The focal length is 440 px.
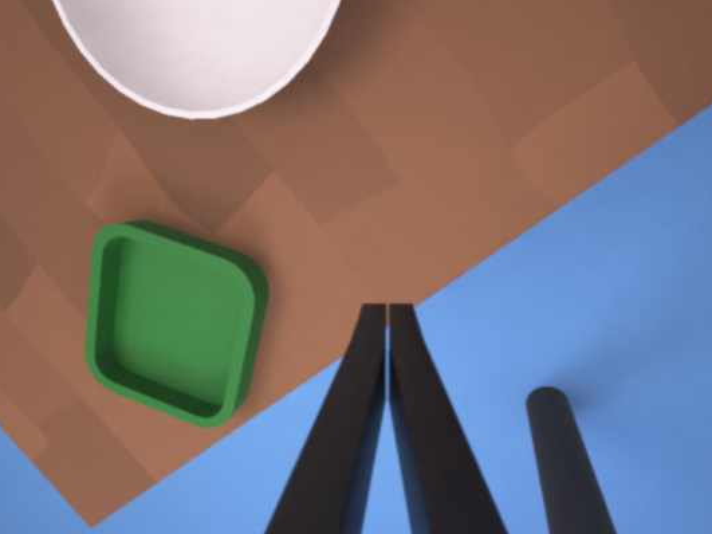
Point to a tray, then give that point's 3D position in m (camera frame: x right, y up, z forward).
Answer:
(173, 321), at (-0.121, -0.036, 0.300)

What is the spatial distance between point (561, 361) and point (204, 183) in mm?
852

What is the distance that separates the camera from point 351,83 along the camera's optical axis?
9.26 inches

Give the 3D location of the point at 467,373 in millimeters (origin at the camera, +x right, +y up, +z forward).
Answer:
(249, -238, 959)

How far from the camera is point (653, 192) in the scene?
0.778m

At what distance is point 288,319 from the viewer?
0.280m

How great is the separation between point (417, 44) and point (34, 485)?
1.788 metres

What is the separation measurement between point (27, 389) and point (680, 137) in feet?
3.191

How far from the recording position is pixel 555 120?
0.697 ft

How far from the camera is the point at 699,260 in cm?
78.3

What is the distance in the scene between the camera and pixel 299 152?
25.2cm

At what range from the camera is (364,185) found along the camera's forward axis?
0.246 meters

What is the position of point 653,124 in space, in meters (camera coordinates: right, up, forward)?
(0.141, 0.068, 0.201)

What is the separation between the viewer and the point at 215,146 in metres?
0.265

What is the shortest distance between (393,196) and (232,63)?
11.1 centimetres
